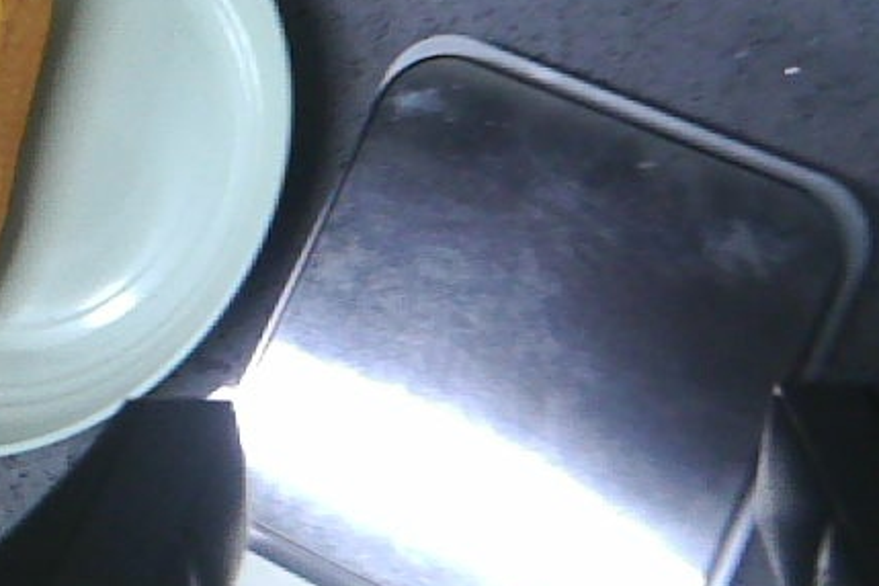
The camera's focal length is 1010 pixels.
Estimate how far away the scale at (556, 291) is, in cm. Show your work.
Real span ≈ 14.0 cm
Edges: (264, 333), (745, 539)
Apparent span = √((745 − 264)² + (539 − 333)²) = 523 px
Distance from the camera = focal length × real span ÷ apparent span = 1010 × 14.0 ÷ 523 = 27.0 cm
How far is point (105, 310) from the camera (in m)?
0.325
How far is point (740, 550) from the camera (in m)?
0.263
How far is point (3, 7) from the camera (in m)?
0.311
